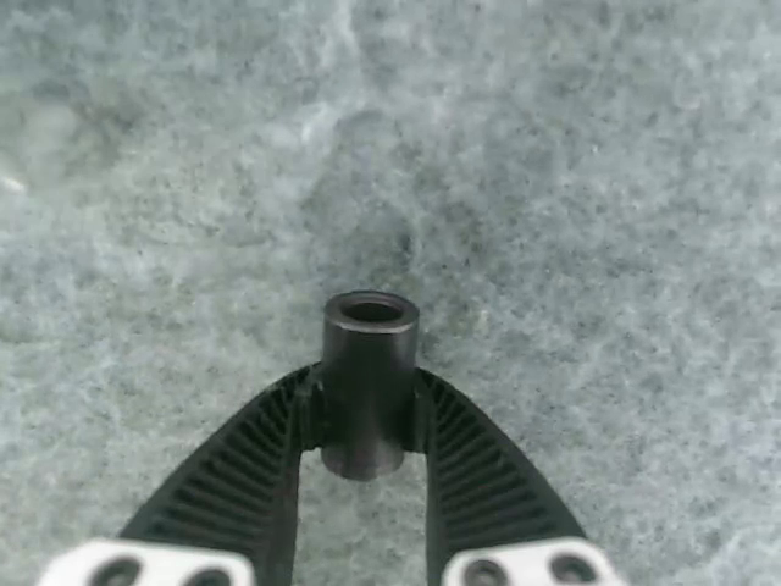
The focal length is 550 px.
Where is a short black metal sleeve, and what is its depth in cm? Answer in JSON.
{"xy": [369, 354], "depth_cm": 10.3}
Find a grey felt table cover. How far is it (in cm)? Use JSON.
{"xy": [586, 183], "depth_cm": 12.6}
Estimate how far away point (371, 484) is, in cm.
13.4
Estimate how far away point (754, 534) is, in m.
0.143
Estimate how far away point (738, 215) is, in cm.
12.9
